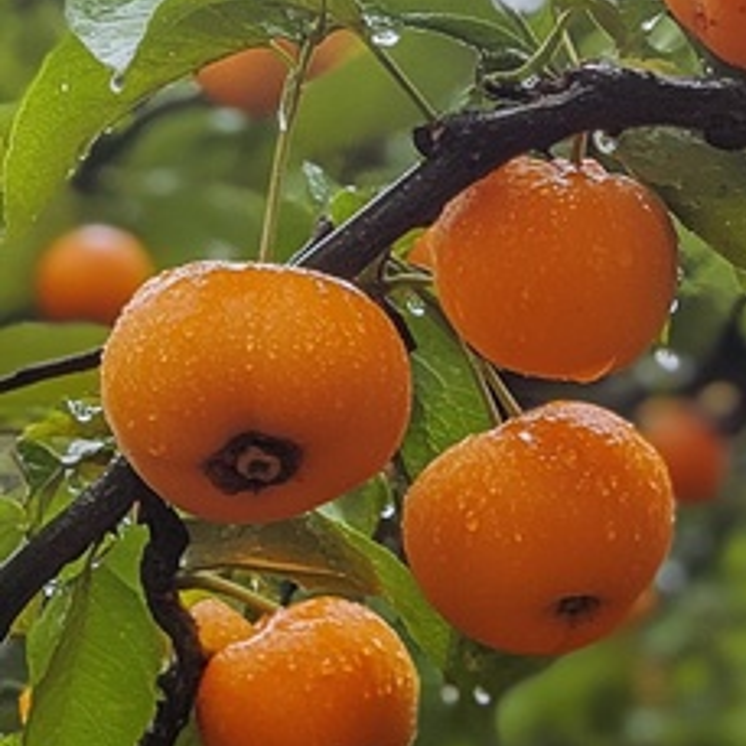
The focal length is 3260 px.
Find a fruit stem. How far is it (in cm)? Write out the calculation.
Position in the image: (285, 144)
Endpoints: (262, 262), (304, 37)
Apparent size = √((304 - 262)² + (262 - 37)²) = 229 px
Physical size ≈ 4.3 cm
Distance = focal length × physical size / apparent size = 3260 × 4.3 / 229 = 61.2 cm
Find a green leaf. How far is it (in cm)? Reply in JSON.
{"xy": [89, 698], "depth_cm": 64.1}
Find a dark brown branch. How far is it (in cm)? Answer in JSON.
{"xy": [167, 702], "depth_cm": 68.1}
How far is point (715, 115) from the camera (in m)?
0.601
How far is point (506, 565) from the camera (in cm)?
62.2
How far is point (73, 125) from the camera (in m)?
0.603
